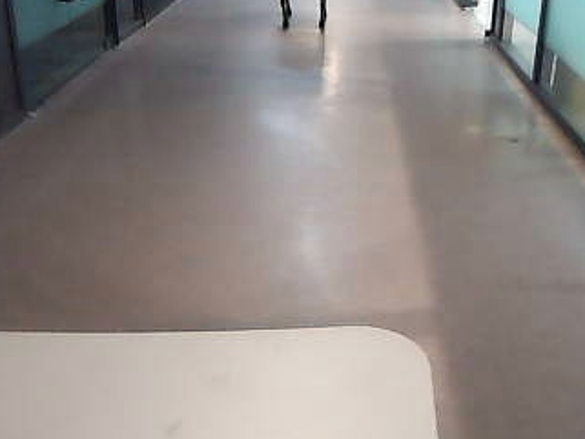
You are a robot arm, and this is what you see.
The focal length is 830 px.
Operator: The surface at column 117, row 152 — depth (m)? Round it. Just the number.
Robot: 3.14
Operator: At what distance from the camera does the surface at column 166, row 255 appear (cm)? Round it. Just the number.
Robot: 234
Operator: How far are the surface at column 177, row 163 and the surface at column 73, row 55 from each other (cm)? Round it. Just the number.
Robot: 133
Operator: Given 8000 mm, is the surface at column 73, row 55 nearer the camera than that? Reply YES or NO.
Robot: YES
